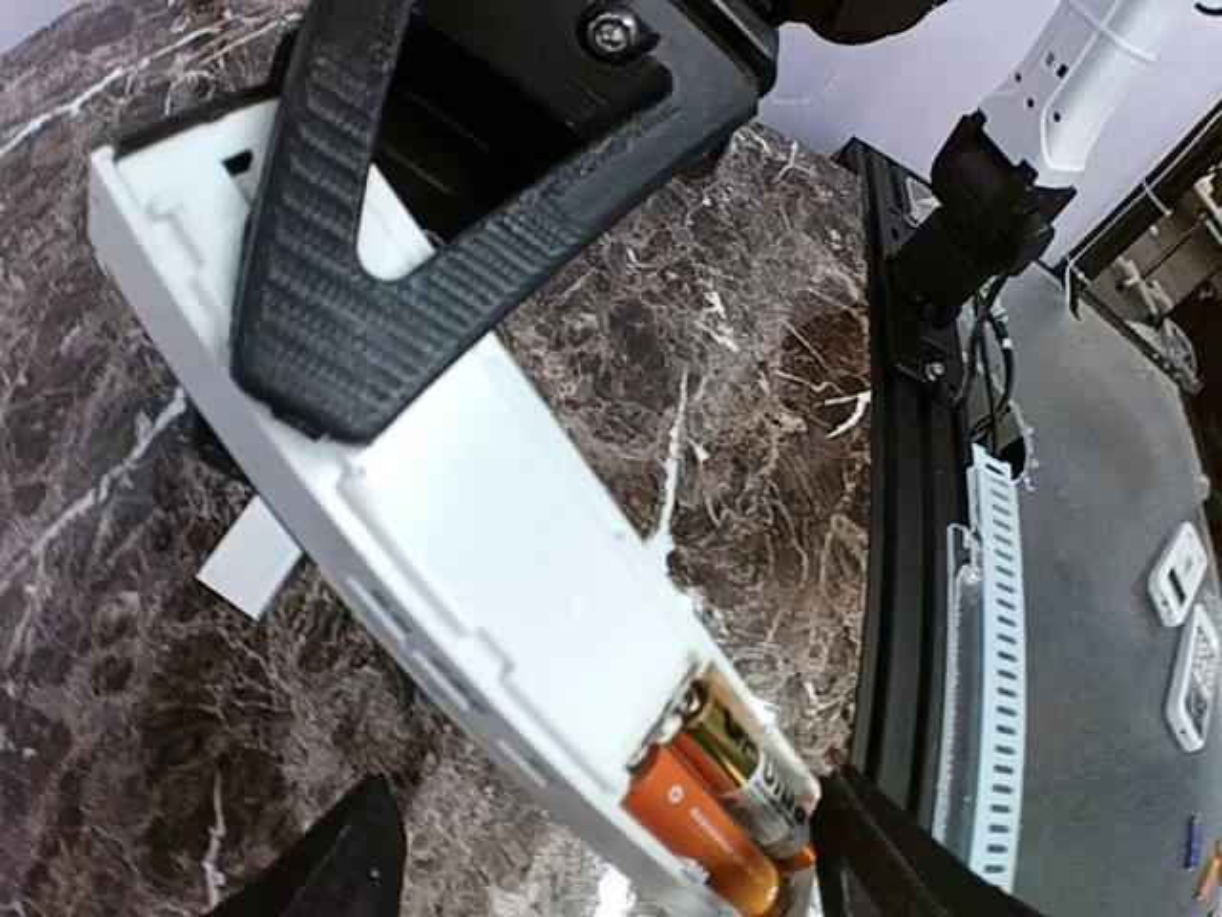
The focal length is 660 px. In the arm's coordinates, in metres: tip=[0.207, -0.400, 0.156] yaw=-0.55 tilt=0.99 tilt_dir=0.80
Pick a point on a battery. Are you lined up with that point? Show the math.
Battery: pixel (669, 801)
Going straight down, the gripper lands at: (610, 808)
Offset right in the picture ≈ 0.001 m
Offset up in the picture ≈ 0.001 m
Picture right, in the arm's axes = (cos(yaw), sin(yaw)) = (cos(-0.55), sin(-0.55)) = (0.853, -0.523)
Picture up, in the arm's axes = (-sin(yaw), cos(yaw)) = (0.523, 0.853)
Move = offset right × picture right + offset up × picture up = 0.001 × (0.853, -0.523) + 0.001 × (0.523, 0.853) = (0.001, 0.000) m
Goal = tip + move = (0.207, -0.400) + (0.001, 0.000) = (0.208, -0.400) m
Distance to move = √(0.001² + 0.000²) = 0.001 m
Lined up (within 0.02 m)? 0.001 < 0.02, so yes
